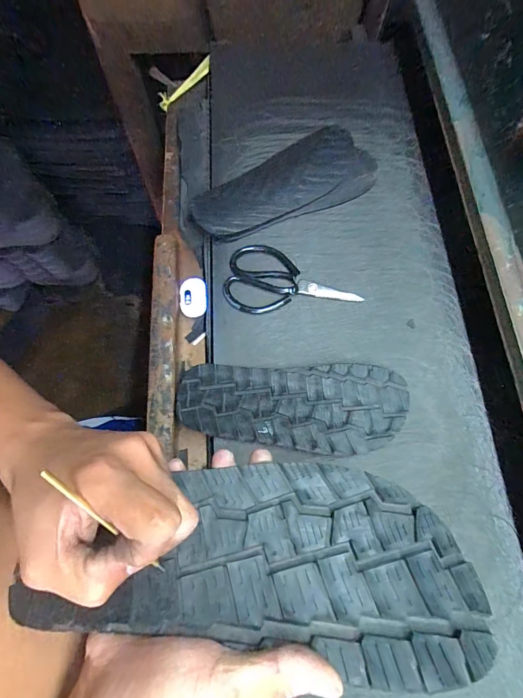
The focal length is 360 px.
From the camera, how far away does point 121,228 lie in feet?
4.992

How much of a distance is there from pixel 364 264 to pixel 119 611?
47.1cm

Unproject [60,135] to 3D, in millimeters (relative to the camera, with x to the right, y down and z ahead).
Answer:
(-641, -685, 1128)

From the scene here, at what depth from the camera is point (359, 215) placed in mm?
539

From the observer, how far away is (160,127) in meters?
1.098

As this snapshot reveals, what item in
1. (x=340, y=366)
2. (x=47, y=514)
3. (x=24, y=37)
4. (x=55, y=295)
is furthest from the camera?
(x=55, y=295)

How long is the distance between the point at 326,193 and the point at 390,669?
528mm

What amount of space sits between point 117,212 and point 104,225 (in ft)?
0.322

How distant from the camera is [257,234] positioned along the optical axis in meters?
0.520

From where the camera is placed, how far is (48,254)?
1.229m

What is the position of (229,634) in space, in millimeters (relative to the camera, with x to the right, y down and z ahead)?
(-17, 155, 201)

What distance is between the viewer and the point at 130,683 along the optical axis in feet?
0.587

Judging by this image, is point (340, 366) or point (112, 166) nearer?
point (340, 366)

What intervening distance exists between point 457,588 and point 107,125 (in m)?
1.343

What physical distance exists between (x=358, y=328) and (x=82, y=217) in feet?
4.502

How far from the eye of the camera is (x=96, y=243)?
1.522 m

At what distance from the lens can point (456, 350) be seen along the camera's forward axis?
0.477m

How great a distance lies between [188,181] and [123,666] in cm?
61.4

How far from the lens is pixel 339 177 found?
533mm

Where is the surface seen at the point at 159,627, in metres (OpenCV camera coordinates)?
(-0.055, 0.152, 0.203)

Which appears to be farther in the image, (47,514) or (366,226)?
(366,226)

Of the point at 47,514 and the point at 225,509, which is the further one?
the point at 225,509

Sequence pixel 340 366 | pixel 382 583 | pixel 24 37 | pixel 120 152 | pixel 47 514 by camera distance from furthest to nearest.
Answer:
pixel 120 152 → pixel 24 37 → pixel 340 366 → pixel 382 583 → pixel 47 514
